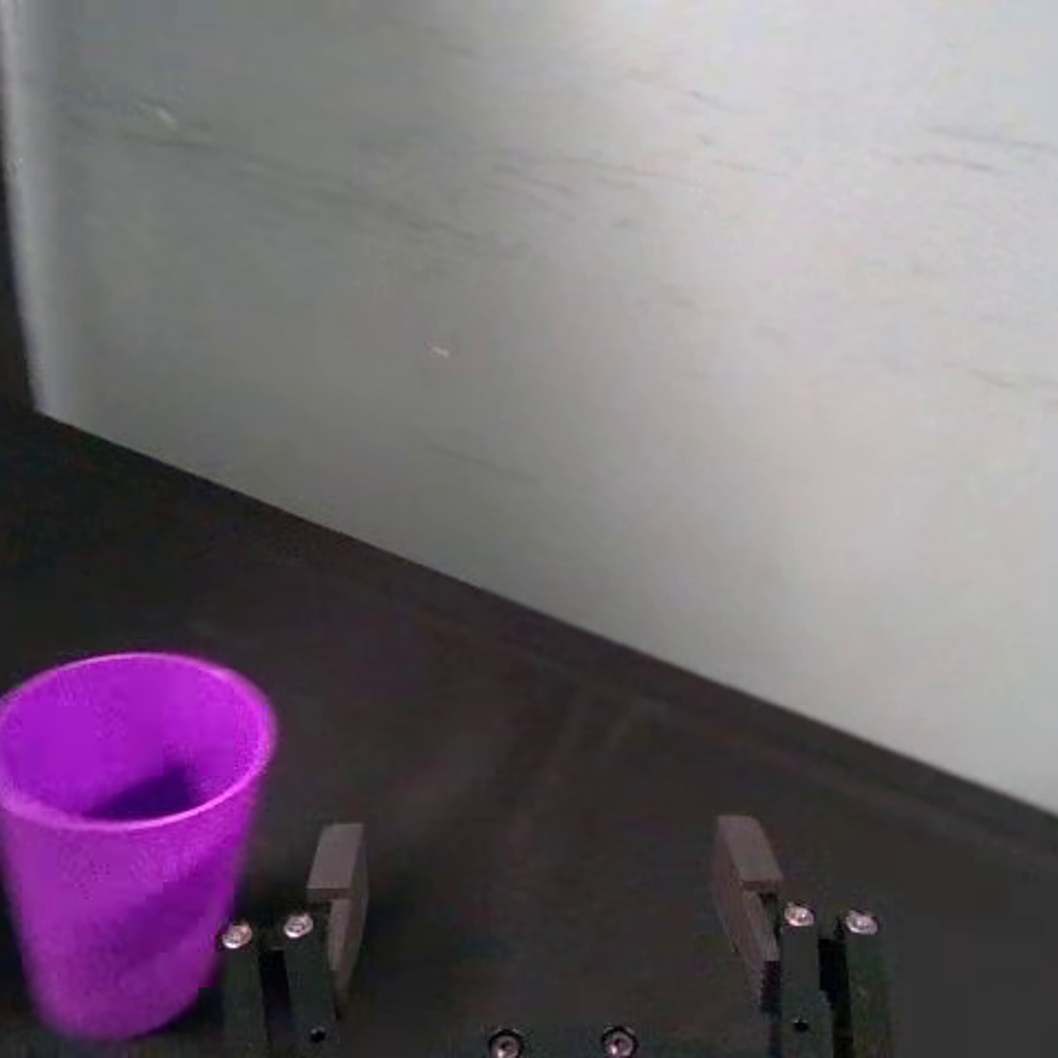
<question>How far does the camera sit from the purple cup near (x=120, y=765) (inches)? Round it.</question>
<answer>10 inches</answer>
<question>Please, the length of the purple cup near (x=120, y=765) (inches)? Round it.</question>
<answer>4 inches</answer>
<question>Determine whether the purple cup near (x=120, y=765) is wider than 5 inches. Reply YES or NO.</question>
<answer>NO</answer>
